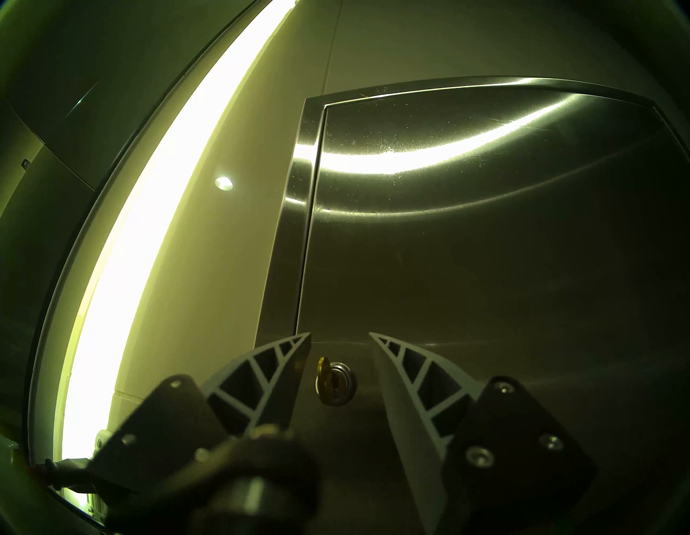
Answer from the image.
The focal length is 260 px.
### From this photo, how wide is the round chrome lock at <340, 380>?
2.2 cm

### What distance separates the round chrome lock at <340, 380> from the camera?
13.5 cm

